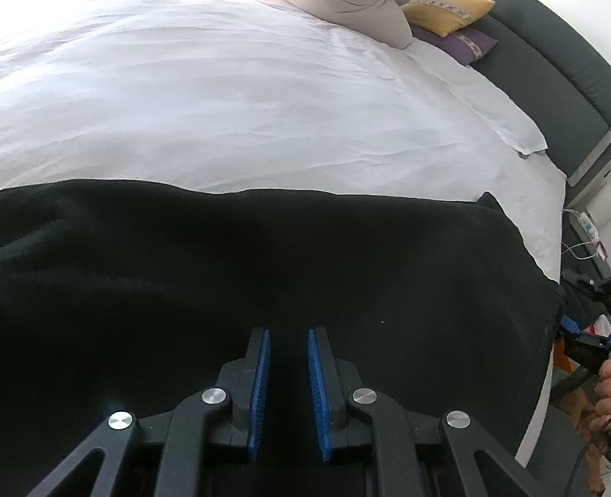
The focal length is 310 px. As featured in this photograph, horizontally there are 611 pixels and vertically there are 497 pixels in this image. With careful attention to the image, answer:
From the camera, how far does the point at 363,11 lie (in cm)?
73.7

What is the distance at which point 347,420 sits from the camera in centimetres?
7.2

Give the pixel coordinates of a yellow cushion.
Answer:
(446, 9)

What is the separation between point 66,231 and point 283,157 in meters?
0.15

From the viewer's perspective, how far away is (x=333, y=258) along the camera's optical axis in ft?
0.57

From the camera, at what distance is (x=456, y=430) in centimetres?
6.1

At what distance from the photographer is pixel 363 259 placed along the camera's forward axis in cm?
18.2

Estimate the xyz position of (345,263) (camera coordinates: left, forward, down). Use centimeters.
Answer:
(-2.3, 17.5, 0.9)

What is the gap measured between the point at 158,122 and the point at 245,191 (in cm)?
9.6

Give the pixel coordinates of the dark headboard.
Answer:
(555,62)

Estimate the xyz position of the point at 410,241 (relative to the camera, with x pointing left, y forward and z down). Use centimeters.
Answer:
(-7.3, 20.6, -0.6)

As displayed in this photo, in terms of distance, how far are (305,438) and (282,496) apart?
2.9 cm

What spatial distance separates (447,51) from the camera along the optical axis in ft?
3.11

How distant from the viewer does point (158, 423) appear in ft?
0.21

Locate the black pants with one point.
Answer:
[217,277]

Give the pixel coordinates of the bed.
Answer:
[197, 102]

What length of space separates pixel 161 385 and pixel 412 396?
0.12 metres

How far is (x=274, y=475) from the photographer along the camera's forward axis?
103 mm

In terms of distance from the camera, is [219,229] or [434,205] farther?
[434,205]

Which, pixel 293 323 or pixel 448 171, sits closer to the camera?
pixel 293 323

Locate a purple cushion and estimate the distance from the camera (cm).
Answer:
[461,44], 92.5 cm
